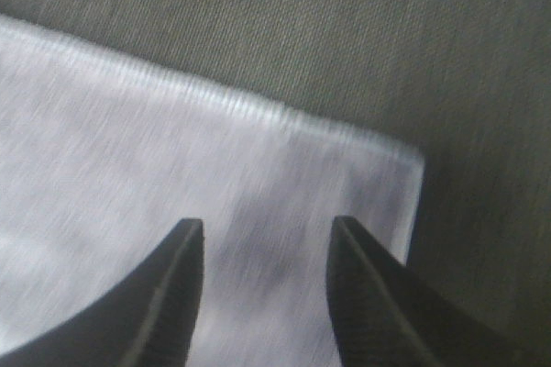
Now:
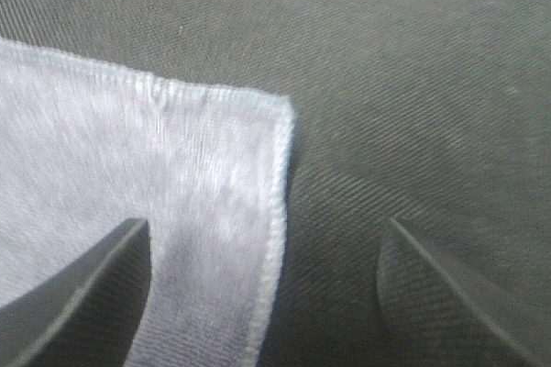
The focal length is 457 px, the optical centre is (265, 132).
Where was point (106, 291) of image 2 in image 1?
on the gripper
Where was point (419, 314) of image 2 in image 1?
on the gripper
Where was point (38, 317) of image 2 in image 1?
on the gripper
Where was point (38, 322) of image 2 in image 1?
on the gripper
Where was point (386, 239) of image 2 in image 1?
on the gripper
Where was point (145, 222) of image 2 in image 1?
on the gripper
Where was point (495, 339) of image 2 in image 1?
on the gripper
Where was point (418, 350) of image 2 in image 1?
on the gripper
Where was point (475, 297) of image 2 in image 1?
on the gripper
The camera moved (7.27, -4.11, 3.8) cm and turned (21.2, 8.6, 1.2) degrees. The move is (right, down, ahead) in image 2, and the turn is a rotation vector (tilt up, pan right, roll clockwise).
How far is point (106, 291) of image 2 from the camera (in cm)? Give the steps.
Match in image 1: it moves with the camera, so can't triangulate
Depth ≈ 8.9 cm
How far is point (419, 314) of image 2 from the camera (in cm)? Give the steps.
Match in image 1: it moves with the camera, so can't triangulate
Depth ≈ 9.6 cm
